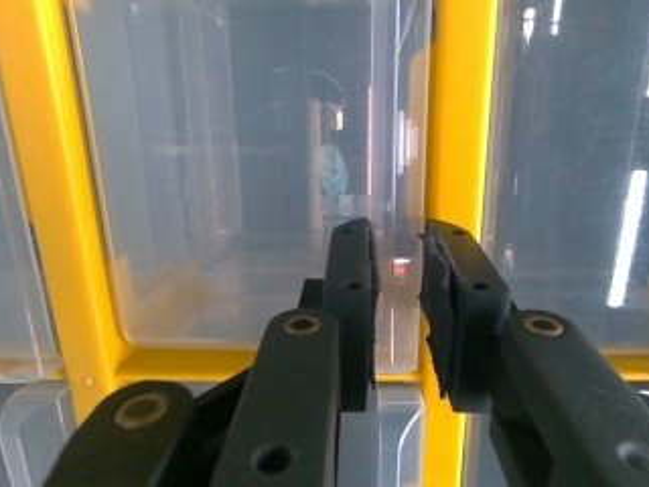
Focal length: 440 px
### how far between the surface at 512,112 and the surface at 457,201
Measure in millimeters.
40 millimeters

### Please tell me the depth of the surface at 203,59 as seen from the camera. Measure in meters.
0.114 meters

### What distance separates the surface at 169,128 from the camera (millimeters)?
120 millimeters

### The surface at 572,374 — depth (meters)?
0.058 meters

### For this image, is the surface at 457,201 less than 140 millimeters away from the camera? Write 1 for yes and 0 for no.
1

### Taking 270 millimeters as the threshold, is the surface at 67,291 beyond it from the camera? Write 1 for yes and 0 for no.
0

